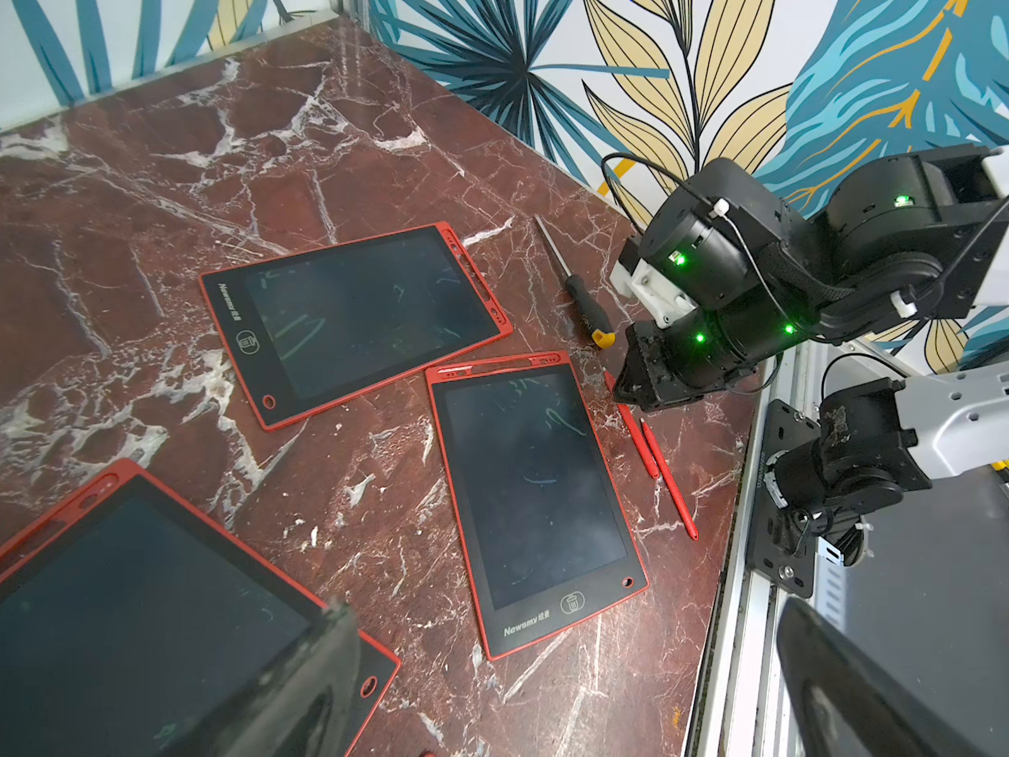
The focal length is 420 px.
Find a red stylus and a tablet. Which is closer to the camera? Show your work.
Red stylus: pixel (675, 492), depth ≈ 41.3 cm
Tablet: pixel (545, 532), depth ≈ 35.3 cm
Depths: 35.3 < 41.3
Closer: tablet
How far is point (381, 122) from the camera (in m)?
0.503
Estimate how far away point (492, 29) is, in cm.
56.5
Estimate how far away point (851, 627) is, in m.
0.415
